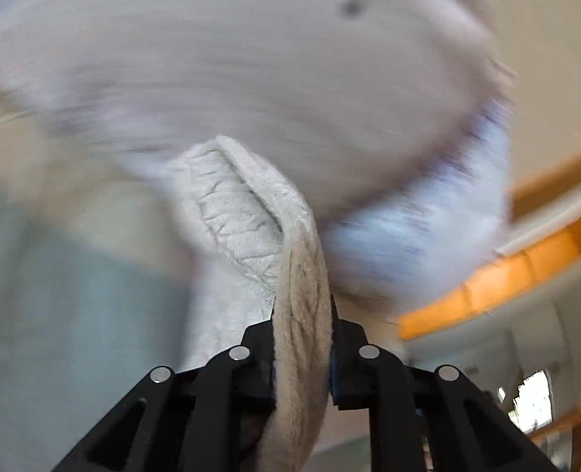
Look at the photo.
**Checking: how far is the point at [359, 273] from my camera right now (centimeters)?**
39.6 centimeters

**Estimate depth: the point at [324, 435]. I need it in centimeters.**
23.1 centimeters

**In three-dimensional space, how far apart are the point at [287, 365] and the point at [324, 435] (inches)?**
9.7 inches

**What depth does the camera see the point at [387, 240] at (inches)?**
14.2 inches

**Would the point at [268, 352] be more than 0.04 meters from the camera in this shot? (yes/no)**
Yes

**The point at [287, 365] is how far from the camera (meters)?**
0.075 meters

